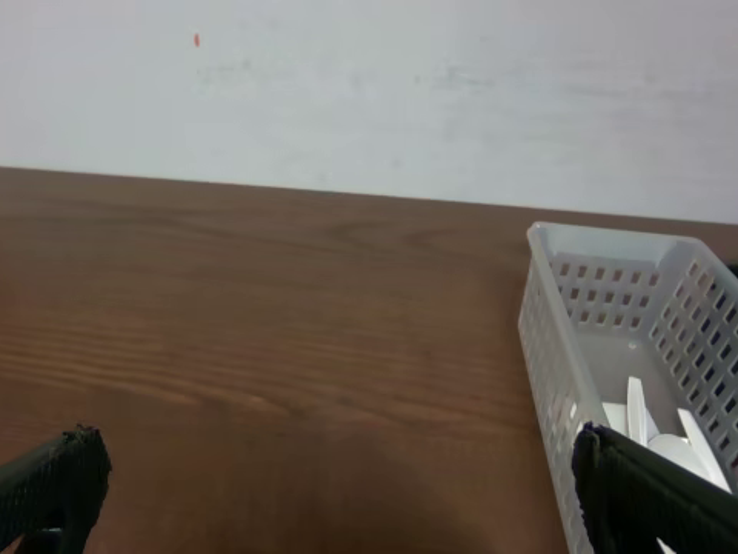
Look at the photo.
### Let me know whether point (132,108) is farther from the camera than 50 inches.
No

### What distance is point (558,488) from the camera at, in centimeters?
29.2

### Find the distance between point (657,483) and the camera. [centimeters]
7.4

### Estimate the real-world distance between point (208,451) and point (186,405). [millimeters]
42

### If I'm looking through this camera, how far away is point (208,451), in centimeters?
30.1

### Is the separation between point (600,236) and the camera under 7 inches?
No

